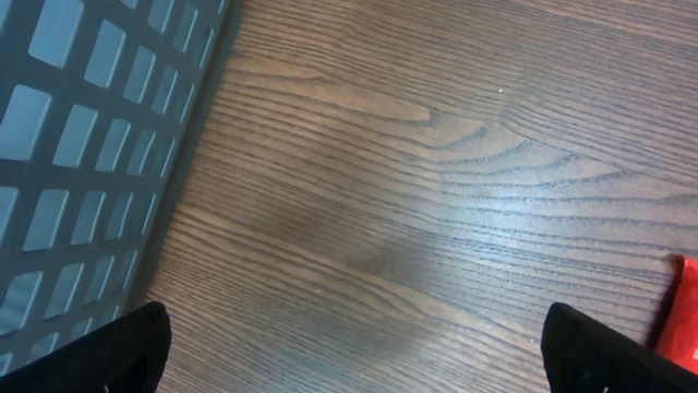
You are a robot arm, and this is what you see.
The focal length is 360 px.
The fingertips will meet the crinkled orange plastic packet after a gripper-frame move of 197 mm right, 100 mm down and 80 mm forward.
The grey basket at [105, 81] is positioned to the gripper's left.
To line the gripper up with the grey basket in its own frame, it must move 51 mm up.
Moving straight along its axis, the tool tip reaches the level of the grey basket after 86 mm.
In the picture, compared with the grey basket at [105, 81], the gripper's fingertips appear lower.
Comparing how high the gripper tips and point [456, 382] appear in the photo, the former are higher.
